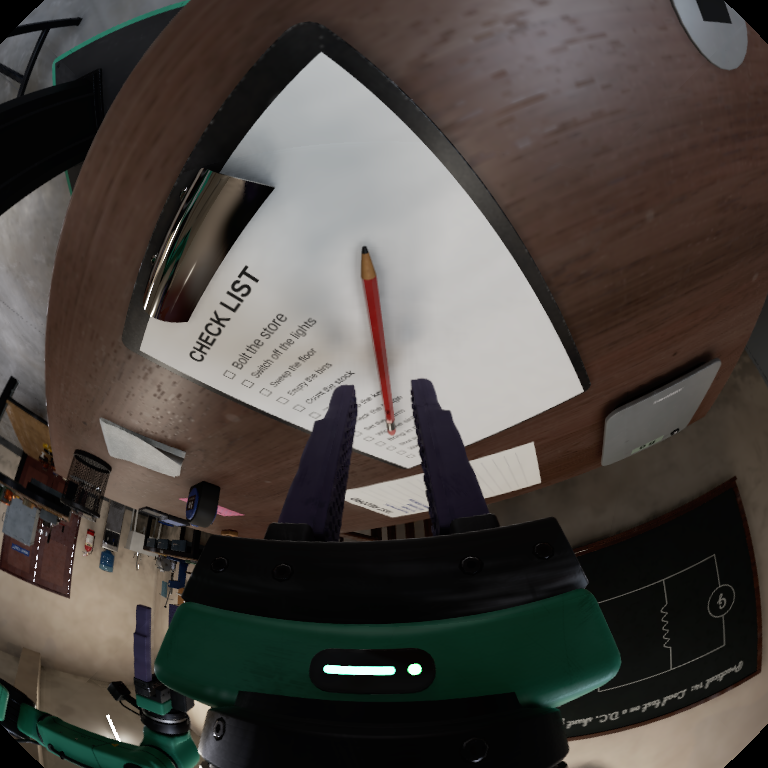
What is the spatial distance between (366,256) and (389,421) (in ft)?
0.48

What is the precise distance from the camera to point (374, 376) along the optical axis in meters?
0.21

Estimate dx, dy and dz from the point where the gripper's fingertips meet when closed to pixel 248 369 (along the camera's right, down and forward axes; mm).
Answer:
(-92, -16, 29)

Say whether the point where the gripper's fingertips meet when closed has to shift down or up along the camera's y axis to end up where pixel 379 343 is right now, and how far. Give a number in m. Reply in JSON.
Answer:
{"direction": "up", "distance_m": 0.030}

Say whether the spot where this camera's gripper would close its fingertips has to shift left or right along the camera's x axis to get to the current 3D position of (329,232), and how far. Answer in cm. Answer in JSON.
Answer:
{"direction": "left", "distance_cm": 2.4}

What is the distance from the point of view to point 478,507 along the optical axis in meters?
0.08

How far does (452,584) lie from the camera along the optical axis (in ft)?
0.15

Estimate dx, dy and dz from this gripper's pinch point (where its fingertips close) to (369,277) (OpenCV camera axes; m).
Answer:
(-0.007, -0.056, -0.029)

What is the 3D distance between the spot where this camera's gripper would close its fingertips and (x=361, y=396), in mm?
63

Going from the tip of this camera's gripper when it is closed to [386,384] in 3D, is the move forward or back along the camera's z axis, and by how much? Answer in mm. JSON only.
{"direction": "forward", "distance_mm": 38}

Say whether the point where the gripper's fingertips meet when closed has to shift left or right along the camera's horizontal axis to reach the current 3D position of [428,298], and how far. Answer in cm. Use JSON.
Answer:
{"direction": "right", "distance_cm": 2.4}

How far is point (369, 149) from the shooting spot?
0.10 meters

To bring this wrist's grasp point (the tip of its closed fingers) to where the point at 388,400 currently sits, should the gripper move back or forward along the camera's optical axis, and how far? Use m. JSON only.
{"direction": "forward", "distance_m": 0.054}

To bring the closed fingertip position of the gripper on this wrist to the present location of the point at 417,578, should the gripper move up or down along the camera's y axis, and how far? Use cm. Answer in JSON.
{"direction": "down", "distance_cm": 2.9}

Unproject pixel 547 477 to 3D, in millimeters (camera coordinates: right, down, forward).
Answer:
(277, 158, 456)

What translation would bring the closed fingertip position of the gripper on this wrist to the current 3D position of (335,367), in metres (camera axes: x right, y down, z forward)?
(-0.032, -0.017, 0.032)

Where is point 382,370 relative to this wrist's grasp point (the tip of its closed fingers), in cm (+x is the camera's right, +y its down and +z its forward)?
(-0.1, -1.5, 2.7)

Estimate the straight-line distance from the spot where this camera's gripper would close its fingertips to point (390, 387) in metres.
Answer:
0.05
